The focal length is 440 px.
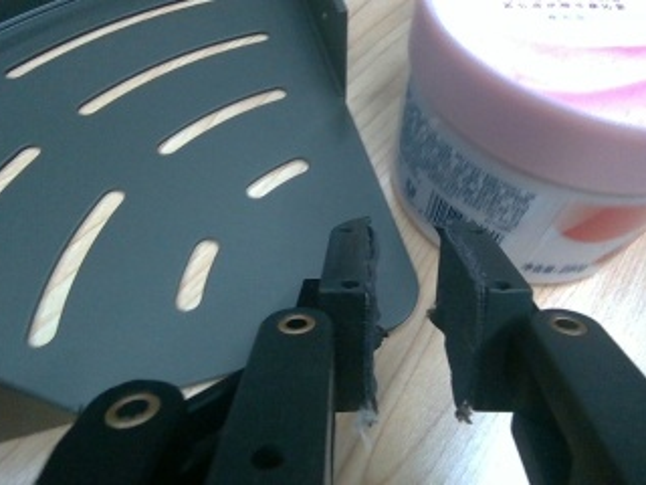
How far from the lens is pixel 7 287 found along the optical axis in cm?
14.4

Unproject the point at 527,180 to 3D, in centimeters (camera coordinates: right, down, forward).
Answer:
(5.0, -1.5, 10.3)

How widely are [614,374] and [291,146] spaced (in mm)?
137

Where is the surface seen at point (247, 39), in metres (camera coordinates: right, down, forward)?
(-0.034, -0.094, 0.207)

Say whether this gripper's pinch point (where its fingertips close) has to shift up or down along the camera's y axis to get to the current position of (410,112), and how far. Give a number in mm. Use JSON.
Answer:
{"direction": "up", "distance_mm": 46}

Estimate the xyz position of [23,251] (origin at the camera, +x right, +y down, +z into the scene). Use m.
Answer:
(-0.096, 0.003, 0.150)

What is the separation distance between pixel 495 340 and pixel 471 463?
56 mm

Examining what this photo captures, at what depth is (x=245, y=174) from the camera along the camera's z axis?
0.541 ft

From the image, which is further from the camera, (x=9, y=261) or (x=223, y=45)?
(x=223, y=45)

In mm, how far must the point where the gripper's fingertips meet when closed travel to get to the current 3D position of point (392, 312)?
26

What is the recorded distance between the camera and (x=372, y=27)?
8.42 inches

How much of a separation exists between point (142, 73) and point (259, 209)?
9.0 cm

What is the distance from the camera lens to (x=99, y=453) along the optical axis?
0.176 ft

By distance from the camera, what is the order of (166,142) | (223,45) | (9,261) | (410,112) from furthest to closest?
1. (223,45)
2. (166,142)
3. (9,261)
4. (410,112)

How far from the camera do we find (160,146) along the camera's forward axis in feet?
0.57

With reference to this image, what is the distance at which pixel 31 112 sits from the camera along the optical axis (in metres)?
0.18

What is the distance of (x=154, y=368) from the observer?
128 millimetres

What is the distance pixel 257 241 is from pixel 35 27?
0.16 meters

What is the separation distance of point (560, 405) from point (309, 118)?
14.7 centimetres

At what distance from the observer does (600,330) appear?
2.63 inches

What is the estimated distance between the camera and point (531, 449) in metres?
0.07

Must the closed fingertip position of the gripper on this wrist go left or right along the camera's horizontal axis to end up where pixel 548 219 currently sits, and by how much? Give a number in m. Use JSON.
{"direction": "right", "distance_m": 0.039}

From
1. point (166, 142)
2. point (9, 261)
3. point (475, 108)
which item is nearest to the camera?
point (475, 108)

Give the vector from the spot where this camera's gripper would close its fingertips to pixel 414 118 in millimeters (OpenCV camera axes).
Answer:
(6, -43, 11)

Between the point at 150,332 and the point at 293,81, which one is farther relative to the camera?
the point at 293,81

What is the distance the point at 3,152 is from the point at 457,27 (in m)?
0.17

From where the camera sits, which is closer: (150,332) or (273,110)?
(150,332)
